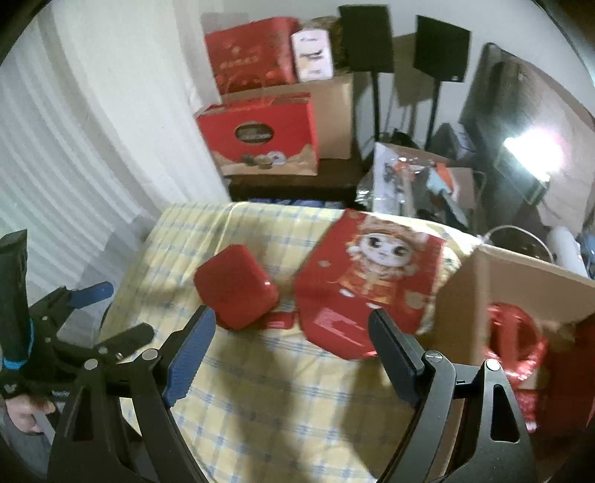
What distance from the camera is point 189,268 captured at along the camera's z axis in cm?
32.9

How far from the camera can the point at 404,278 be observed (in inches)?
9.23

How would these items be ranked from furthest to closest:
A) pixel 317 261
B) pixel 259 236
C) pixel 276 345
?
pixel 259 236
pixel 317 261
pixel 276 345

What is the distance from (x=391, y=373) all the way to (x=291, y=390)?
0.18 meters

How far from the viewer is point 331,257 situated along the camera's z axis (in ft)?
0.91

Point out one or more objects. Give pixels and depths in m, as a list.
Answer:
- glossy red square box (235, 286): 0.231 m

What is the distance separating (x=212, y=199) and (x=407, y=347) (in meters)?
0.64

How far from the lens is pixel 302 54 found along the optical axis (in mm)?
457

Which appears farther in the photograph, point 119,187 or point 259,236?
point 119,187

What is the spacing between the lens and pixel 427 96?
668 millimetres

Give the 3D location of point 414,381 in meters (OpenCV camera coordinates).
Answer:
(0.044, 0.048, 0.063)

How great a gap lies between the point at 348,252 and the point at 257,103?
476mm

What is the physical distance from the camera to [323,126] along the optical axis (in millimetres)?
598

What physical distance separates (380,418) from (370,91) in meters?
1.03

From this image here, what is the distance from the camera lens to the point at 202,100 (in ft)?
1.85

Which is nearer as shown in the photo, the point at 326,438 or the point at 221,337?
the point at 326,438

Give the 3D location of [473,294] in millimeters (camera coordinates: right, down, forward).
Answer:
(141, 36, 133)

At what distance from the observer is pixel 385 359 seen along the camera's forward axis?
0.285 ft
